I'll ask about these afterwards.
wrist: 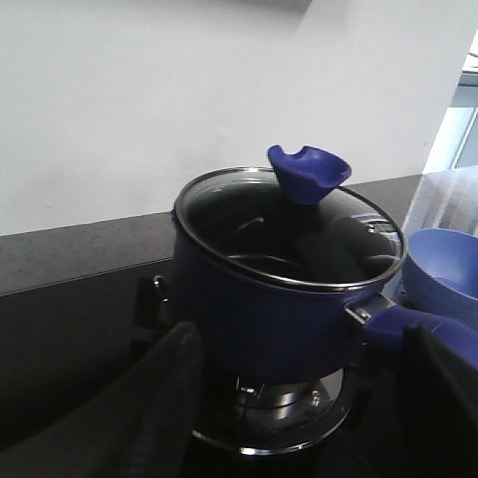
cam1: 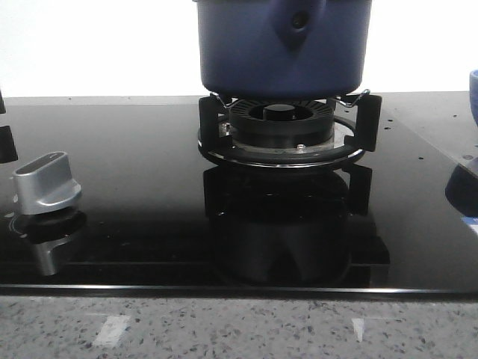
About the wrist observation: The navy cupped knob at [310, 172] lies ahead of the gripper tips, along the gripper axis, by 23.9 cm.
